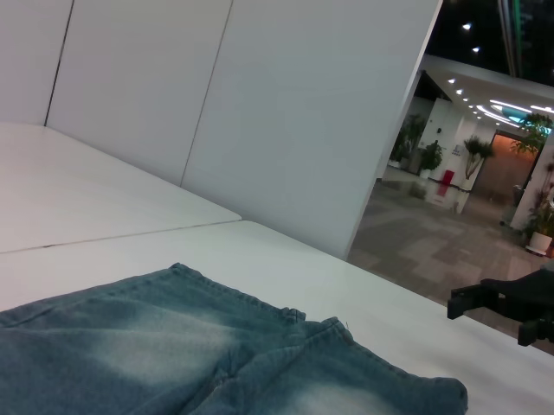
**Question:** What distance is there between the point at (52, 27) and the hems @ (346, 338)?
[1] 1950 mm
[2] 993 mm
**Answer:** [2]

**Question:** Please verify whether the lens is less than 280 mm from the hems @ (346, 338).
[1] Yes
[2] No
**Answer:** [2]

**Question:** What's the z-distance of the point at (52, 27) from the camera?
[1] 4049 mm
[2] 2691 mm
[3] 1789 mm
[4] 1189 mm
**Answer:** [4]

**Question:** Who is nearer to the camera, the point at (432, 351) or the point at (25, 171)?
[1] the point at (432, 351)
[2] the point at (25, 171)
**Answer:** [1]

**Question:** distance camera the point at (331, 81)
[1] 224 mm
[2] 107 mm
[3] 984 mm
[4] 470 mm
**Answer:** [3]

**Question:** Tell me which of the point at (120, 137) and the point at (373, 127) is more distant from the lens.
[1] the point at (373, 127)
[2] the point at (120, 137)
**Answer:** [2]

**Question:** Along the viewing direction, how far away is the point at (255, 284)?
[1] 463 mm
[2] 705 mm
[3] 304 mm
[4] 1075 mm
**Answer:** [2]

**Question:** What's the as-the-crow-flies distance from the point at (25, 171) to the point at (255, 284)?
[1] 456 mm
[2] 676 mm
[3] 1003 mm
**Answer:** [1]

